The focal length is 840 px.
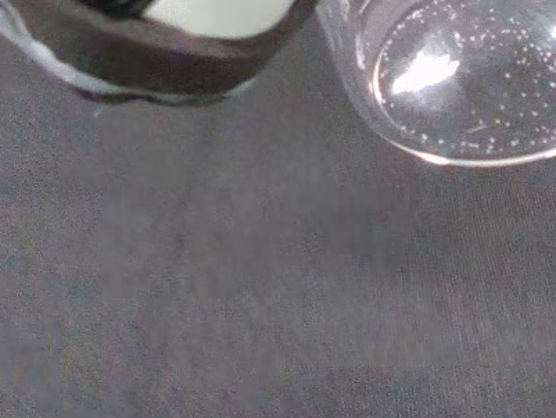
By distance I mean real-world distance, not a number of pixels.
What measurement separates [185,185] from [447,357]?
0.073 metres

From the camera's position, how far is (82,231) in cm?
18.3

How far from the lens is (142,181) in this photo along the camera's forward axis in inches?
7.69

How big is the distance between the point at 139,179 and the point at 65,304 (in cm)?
3.9

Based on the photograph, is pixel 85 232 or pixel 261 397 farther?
pixel 85 232

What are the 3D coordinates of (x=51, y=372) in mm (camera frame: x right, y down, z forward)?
(-40, 29, 155)

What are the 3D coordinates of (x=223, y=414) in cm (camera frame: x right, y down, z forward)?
(-0.9, 3.5, 14.7)

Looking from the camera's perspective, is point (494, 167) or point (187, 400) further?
point (494, 167)

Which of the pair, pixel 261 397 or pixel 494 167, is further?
pixel 494 167

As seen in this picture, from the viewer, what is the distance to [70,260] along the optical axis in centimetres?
17.6

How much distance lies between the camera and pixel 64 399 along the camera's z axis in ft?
0.494

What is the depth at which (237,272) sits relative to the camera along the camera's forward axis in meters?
0.173

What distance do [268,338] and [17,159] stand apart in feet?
0.266

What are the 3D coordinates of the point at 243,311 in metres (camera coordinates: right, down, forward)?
(-0.007, 0.020, 0.165)

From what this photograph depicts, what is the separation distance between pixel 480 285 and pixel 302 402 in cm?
4.5

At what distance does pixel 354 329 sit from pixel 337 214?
0.033 meters

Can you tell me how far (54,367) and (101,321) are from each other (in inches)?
0.49

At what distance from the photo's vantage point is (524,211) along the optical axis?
0.609ft

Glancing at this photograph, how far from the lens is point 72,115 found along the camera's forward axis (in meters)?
0.216

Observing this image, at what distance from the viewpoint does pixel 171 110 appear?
0.713ft

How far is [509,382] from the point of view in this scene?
0.151 m
